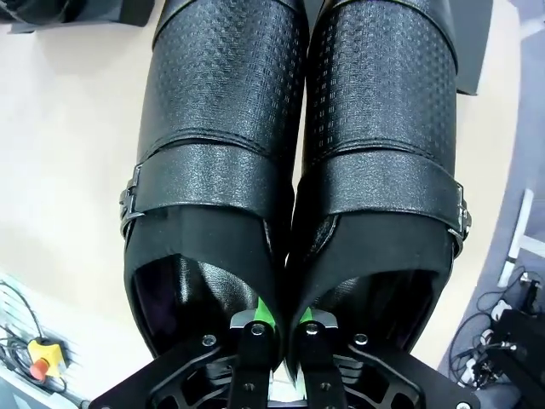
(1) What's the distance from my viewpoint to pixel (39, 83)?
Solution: 32.8cm
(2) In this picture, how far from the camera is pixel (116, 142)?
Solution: 33.3cm
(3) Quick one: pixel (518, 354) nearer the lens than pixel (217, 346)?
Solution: no
